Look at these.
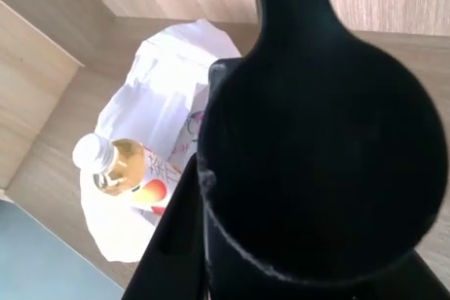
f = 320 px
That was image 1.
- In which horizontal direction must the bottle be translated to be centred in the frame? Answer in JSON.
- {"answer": "right"}
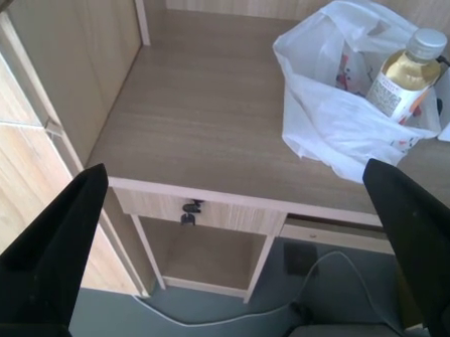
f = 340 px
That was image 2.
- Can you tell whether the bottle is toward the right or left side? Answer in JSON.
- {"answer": "right"}
